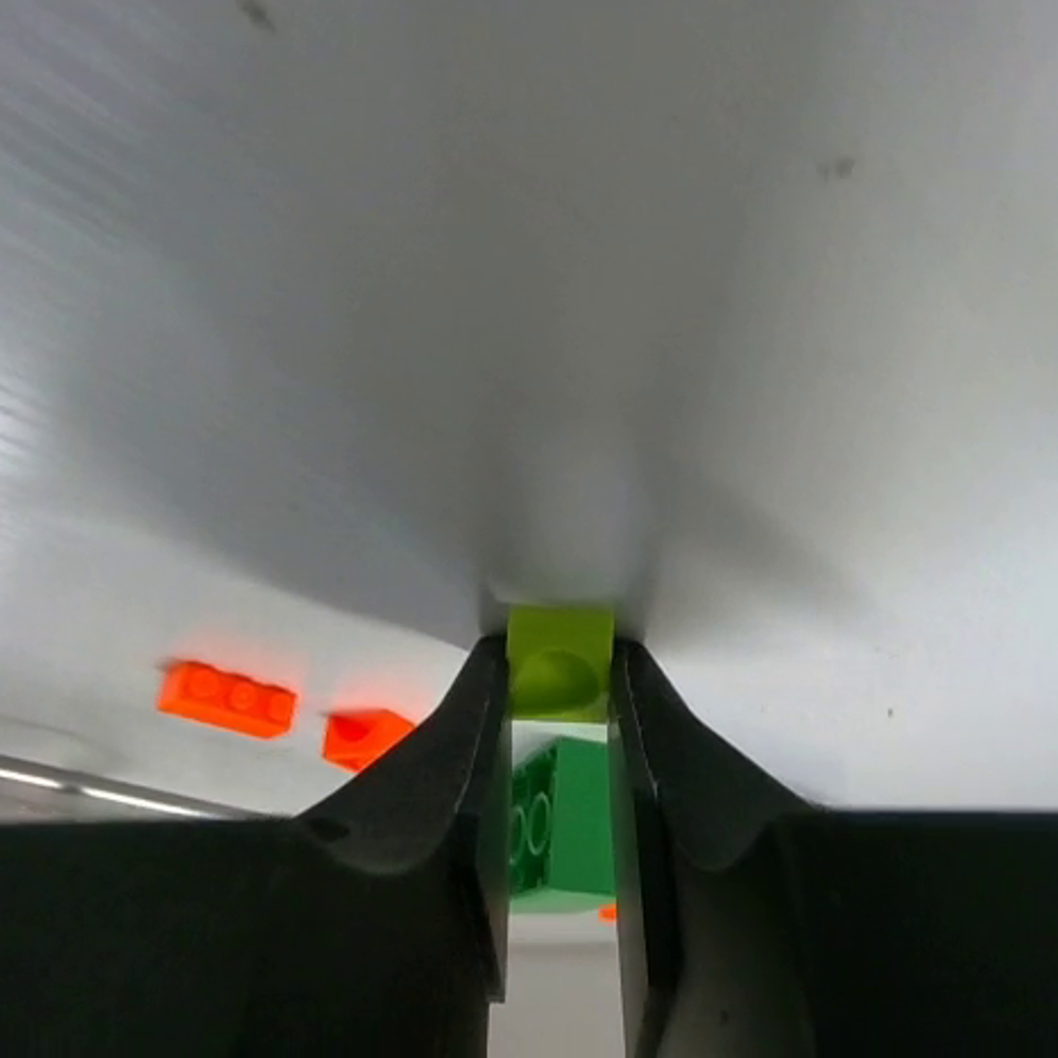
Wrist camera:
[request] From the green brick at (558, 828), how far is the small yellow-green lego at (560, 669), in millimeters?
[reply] About 64 mm
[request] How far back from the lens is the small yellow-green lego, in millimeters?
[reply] About 132 mm
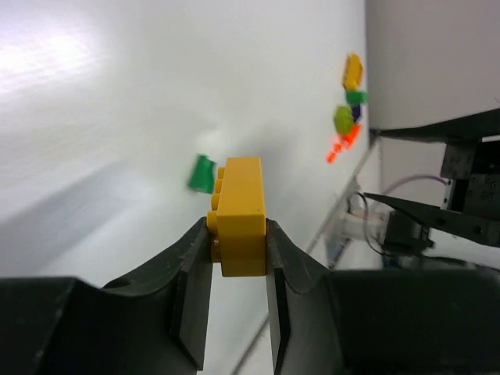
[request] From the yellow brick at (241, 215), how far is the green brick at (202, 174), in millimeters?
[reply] About 164 mm
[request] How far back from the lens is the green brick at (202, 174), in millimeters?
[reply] About 277 mm
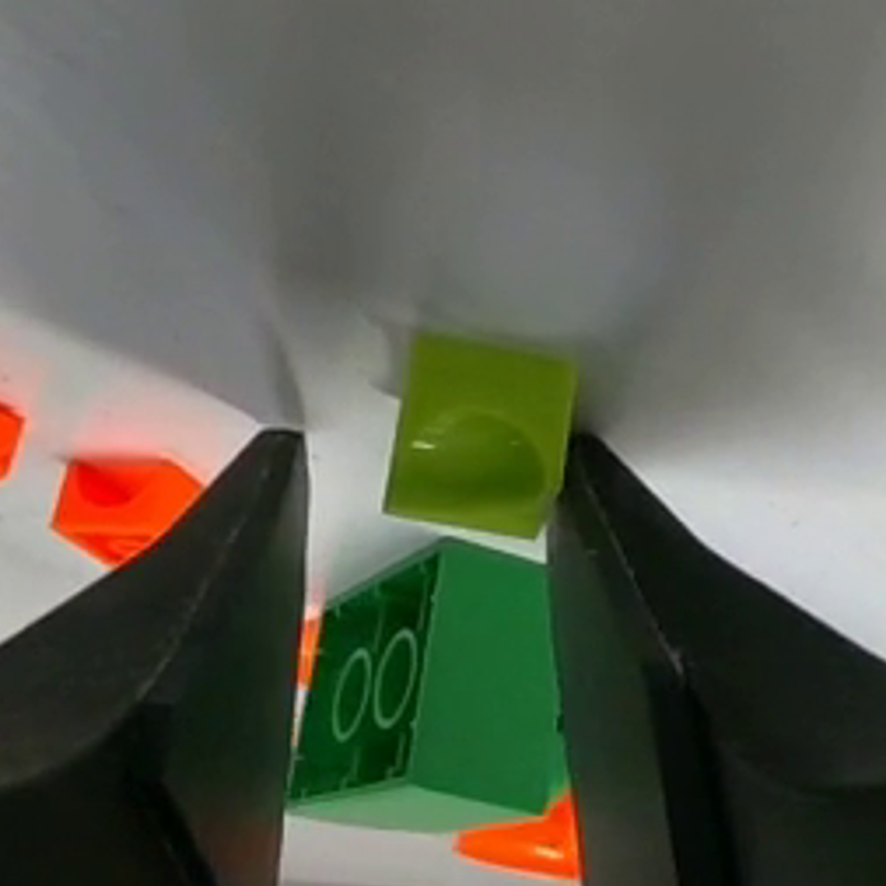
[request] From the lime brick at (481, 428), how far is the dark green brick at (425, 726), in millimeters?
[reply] About 57 mm
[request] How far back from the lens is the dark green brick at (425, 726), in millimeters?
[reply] About 168 mm
